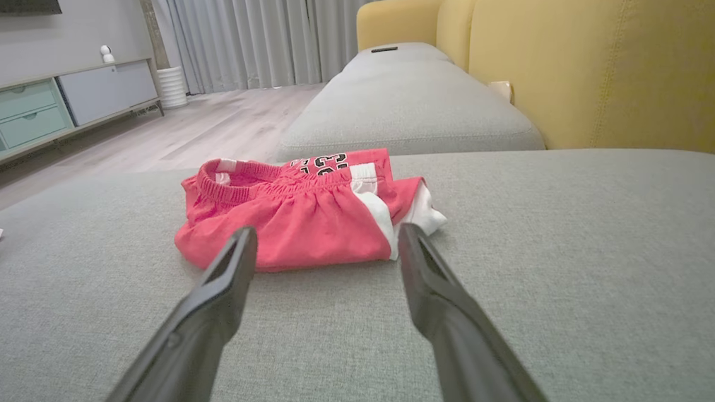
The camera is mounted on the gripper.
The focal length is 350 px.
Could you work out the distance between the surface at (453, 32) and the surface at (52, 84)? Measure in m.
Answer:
around 2.37 m
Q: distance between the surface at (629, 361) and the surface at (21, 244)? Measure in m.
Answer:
around 0.55 m
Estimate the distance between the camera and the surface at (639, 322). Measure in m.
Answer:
around 0.22 m
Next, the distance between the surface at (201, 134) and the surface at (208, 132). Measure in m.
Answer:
around 0.04 m
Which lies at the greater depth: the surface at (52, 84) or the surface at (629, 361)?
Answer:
the surface at (52, 84)
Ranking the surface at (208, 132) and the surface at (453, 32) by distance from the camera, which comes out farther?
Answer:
the surface at (208, 132)
